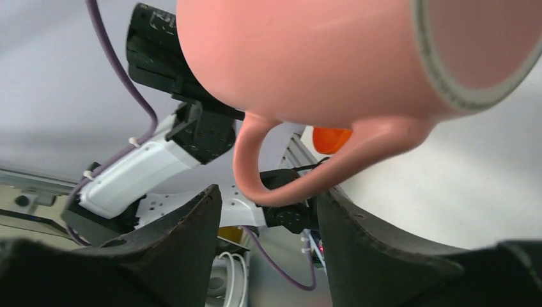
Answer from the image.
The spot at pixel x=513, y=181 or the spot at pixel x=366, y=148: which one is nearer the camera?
the spot at pixel x=366, y=148
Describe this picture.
A pink mug with its handle near two black gripper fingers is seen close up, with a black and white robot arm and purple cables behind it.
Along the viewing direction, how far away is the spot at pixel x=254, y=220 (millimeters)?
420 millimeters
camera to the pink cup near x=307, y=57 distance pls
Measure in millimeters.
66 millimeters
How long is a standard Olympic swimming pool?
An Olympic swimming pool is 50 metres long.
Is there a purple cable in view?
Yes, a purple cable runs along the left side.
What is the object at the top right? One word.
Mug
